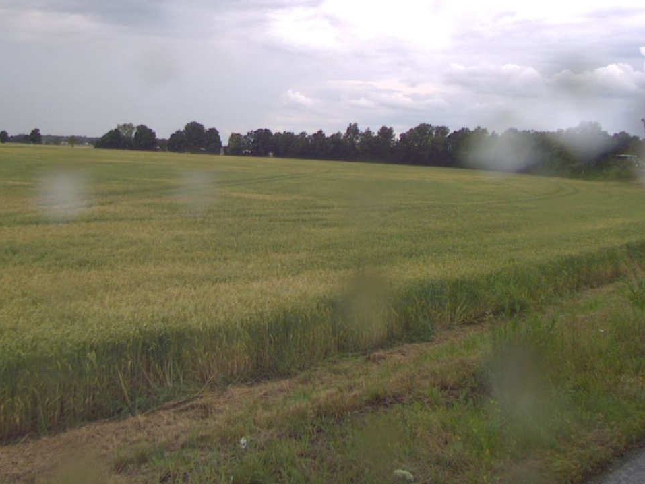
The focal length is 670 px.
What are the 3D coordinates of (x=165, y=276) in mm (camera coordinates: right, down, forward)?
(-2586, 563, 10871)

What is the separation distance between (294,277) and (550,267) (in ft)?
17.2

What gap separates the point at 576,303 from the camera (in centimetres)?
1116

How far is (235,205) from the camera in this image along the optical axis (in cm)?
2724

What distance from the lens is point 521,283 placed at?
12.4 meters

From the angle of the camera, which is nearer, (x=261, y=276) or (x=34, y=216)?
(x=261, y=276)

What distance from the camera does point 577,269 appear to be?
48.7 ft

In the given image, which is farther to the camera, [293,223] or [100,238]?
[293,223]

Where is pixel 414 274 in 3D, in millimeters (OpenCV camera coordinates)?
(1523, 500, 11793)

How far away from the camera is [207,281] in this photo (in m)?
10.5

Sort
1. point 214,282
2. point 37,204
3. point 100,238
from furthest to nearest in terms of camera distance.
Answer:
point 37,204 → point 100,238 → point 214,282

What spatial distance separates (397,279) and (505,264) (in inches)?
129

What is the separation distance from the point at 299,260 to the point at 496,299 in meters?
3.85

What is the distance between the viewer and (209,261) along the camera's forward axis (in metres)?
12.9

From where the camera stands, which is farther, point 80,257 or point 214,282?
point 80,257

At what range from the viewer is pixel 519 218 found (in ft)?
97.5

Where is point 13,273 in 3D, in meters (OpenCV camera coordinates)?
(-4.96, 0.51, 10.29)

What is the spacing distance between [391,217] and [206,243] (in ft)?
40.8

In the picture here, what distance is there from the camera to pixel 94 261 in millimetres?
11944

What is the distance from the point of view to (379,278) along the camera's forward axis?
449 inches

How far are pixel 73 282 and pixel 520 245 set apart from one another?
1210 centimetres

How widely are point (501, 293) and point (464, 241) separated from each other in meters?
7.16

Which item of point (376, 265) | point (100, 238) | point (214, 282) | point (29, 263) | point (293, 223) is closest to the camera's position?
point (214, 282)
